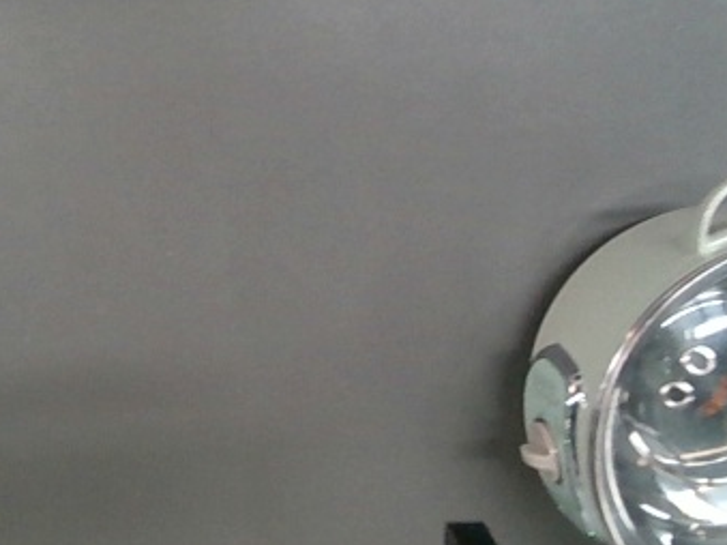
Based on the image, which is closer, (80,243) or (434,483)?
(80,243)

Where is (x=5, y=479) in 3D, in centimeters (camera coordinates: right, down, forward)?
(-27.2, 15.9, 60.2)

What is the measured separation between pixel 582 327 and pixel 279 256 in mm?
206

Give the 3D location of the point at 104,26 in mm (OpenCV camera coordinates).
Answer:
(-179, -170, 552)

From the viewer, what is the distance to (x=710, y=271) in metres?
0.488

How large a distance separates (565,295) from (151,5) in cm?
34.3

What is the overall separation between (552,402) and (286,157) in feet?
0.780

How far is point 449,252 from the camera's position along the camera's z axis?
60.6 cm

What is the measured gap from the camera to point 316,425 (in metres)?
0.619

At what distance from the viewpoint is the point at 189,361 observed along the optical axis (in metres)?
0.601

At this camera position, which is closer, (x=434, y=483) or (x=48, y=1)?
(x=48, y=1)

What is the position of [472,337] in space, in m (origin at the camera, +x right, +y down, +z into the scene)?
(0.077, 0.047, 0.619)

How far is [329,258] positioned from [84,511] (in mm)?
269

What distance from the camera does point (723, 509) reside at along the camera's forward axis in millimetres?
548

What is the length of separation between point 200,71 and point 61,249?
162 mm

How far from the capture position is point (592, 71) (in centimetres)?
59.3

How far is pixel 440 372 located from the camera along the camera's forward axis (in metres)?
0.621

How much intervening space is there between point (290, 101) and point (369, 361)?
0.641ft

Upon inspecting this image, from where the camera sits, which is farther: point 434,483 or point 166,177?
point 434,483

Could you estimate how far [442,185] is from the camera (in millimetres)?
597

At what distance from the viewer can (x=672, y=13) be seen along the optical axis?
59.2 cm
